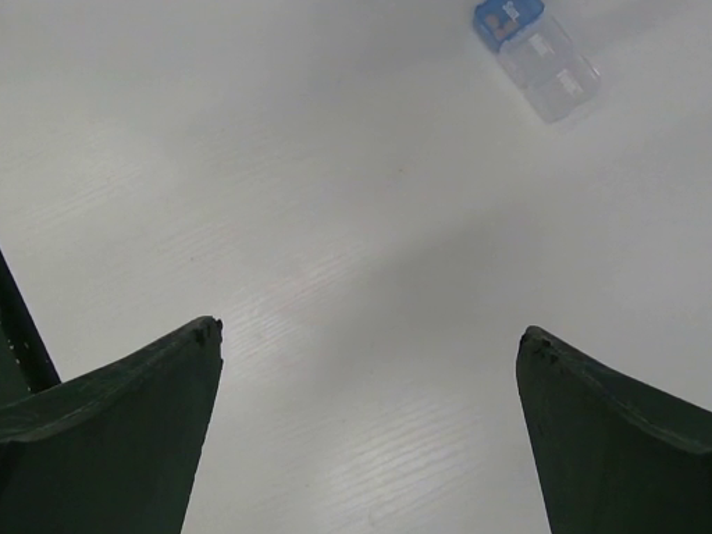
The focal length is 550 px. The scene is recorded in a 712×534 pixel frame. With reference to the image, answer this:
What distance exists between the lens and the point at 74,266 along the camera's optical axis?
35.9 centimetres

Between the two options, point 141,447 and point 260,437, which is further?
point 260,437

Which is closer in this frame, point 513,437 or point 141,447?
point 141,447

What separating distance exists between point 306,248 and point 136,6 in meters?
0.20

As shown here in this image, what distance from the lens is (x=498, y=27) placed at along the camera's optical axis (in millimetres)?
335

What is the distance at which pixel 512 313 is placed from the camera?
13.74 inches

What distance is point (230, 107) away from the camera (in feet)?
1.18

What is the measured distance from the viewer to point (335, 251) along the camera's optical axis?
1.162ft

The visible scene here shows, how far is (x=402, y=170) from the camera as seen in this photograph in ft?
1.16

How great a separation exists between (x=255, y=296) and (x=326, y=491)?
0.13 meters

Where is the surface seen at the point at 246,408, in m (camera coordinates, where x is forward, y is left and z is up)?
(0.352, 0.070, -0.091)

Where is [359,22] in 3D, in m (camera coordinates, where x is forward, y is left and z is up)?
(0.359, -0.003, 0.161)

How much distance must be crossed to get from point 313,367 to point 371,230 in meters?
0.10

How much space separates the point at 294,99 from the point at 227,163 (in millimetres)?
60

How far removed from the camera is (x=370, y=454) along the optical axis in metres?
0.35

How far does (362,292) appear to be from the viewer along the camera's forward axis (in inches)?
13.88

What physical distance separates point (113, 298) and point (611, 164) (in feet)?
1.10

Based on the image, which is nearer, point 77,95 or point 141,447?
point 141,447

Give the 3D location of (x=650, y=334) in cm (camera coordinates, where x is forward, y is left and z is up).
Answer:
(34.6, -19.2, -4.4)

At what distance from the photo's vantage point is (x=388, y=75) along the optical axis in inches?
14.05
